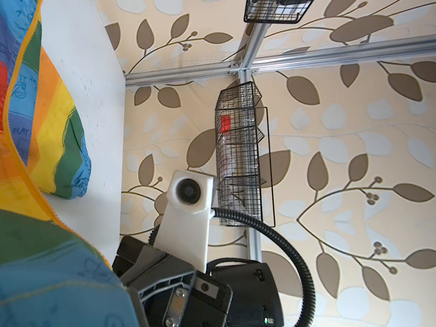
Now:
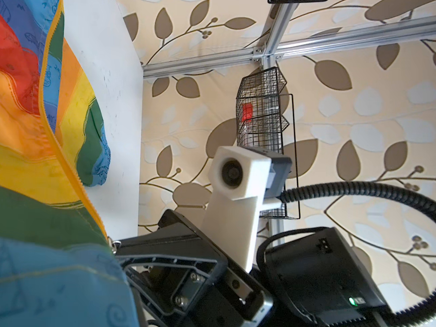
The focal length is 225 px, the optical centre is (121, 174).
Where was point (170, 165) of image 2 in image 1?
[151, 173]
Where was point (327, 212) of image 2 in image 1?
[299, 220]
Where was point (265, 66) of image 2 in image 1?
[242, 79]
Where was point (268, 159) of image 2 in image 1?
moved
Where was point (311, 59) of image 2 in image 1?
[283, 75]
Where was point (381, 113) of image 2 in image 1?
[345, 127]
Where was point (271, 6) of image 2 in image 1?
[247, 25]
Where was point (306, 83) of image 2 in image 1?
[279, 97]
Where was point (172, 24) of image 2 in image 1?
[153, 35]
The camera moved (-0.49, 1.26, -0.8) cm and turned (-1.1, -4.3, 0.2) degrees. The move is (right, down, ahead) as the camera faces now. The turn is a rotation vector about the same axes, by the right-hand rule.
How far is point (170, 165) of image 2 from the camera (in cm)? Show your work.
Same point in image 1: (151, 173)
Lens distortion: small
With the camera's turn undone = (151, 173) rotated by (1.1, 4.3, -0.2) degrees = (168, 169)
Parallax in y = 169 − 165 = 4 px, too small to triangulate
Estimated depth ≈ 80.1 cm
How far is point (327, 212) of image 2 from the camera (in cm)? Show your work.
Same point in image 1: (299, 220)
Lens distortion: small
With the camera's turn undone = (299, 220) rotated by (1.1, 4.3, -0.2) degrees = (328, 218)
Parallax in y = 218 − 212 = 6 px, too small to triangulate
Estimated depth ≈ 63.0 cm
